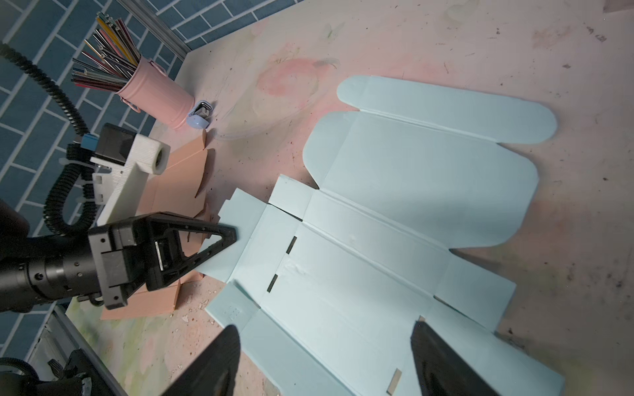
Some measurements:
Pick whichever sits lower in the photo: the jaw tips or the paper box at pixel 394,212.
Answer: the jaw tips
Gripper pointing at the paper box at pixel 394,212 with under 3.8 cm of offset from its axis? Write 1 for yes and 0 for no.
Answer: 0
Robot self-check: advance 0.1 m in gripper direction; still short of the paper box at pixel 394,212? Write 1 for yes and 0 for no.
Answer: 1
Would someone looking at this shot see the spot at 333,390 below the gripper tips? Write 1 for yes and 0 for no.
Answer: 1
